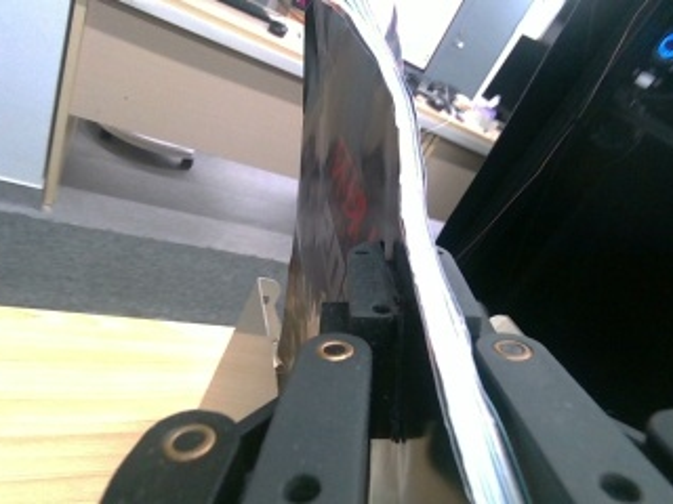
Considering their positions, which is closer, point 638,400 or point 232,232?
point 638,400

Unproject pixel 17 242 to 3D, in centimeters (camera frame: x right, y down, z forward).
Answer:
(-91.2, -2.7, 132.1)

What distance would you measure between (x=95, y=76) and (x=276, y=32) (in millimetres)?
544

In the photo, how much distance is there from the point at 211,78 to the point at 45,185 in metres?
0.620

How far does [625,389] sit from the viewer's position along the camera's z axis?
128.9 cm

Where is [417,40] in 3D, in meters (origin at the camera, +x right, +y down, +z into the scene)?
(0.332, -0.864, 1.850)

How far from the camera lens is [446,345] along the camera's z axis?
70 mm

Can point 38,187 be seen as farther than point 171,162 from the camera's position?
No

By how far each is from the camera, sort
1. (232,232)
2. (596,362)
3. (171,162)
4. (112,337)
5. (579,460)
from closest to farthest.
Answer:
(579,460), (112,337), (596,362), (232,232), (171,162)

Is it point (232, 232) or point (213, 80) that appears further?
point (232, 232)

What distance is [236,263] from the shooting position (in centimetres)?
169.1

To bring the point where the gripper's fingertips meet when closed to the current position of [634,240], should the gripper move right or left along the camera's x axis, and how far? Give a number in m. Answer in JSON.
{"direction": "right", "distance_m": 0.900}

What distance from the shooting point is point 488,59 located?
2.016 metres

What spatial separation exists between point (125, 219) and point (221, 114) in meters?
0.518

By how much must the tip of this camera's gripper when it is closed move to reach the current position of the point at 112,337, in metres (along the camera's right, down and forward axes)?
(-0.237, 0.078, 0.348)

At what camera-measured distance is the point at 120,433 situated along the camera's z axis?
389mm

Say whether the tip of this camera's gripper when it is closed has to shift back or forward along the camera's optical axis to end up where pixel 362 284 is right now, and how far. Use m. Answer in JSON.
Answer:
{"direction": "back", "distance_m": 0.022}

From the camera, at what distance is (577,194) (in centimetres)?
156.3

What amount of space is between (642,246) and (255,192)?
1.570 m

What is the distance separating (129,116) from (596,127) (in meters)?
1.479

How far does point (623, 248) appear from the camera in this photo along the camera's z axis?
4.550 ft

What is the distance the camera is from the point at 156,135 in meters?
1.442

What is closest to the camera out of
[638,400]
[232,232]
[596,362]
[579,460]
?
[579,460]

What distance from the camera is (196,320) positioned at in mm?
1395

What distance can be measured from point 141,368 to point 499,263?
5.004 ft

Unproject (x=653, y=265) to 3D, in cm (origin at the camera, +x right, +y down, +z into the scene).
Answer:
(92.5, 4.0, 129.8)

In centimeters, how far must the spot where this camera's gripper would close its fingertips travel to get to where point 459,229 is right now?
165.7
